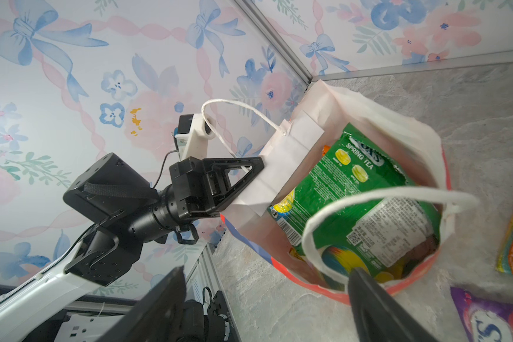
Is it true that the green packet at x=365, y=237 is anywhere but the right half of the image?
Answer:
no
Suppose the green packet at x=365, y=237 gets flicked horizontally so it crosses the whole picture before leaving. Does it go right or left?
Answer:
left
